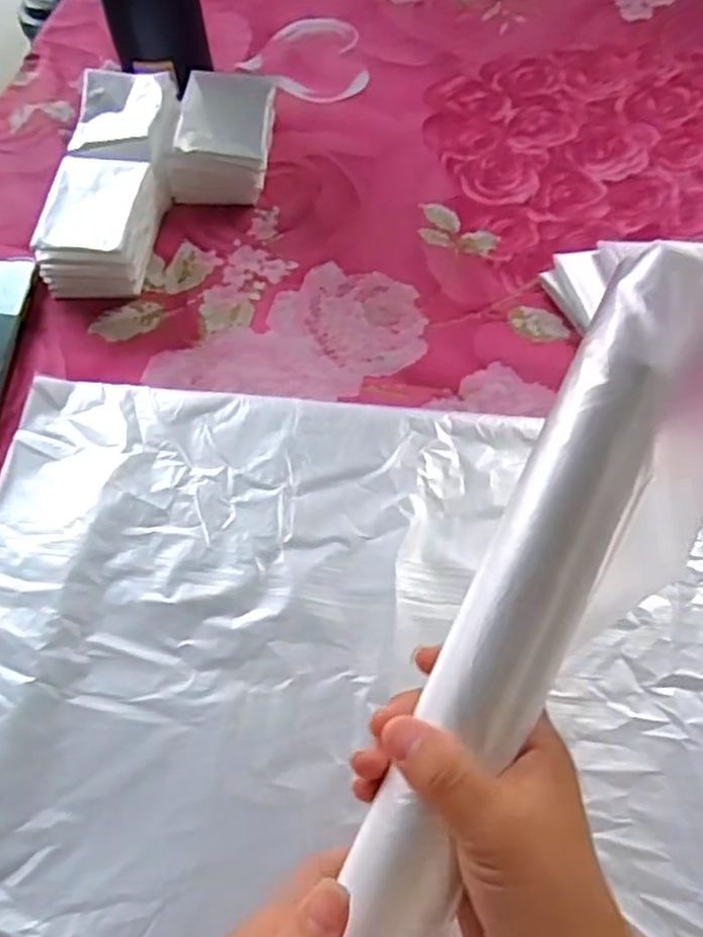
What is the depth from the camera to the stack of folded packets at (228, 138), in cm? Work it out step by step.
Edges: (221, 72), (221, 205)
Actual size across the line of sight ≈ 10.1 cm
Size in pixels = 205 - 72 = 133 px
Focal length ≈ 710 px
Distance from the camera = focal length * actual size / size in pixels = 710 * 10.1 / 133 = 53.9 cm
